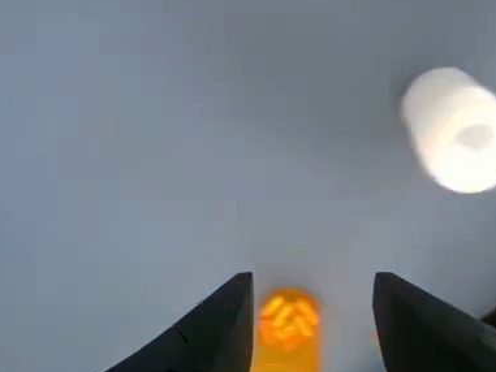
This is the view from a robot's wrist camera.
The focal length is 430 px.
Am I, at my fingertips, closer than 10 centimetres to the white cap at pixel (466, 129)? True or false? True
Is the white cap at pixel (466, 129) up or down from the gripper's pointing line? Up
